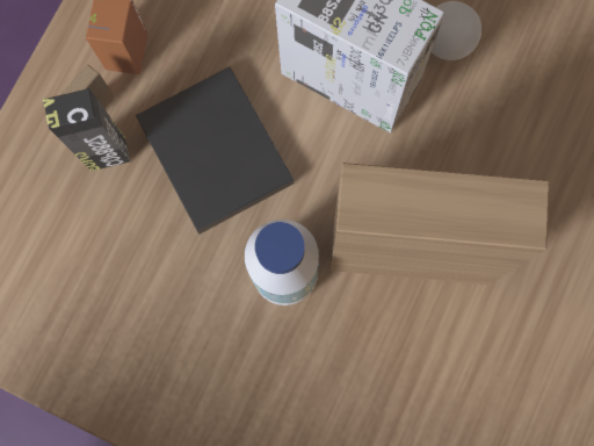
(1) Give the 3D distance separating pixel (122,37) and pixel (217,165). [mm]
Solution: 112 mm
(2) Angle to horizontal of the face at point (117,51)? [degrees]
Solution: 90 degrees
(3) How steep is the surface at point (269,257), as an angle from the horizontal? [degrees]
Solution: 0 degrees
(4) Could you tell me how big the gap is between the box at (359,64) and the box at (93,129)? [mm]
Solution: 128 mm
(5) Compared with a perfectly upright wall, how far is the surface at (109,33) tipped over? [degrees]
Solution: 90 degrees
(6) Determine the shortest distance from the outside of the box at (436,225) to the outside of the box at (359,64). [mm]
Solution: 69 mm
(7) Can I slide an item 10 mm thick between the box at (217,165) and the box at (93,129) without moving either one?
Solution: Yes
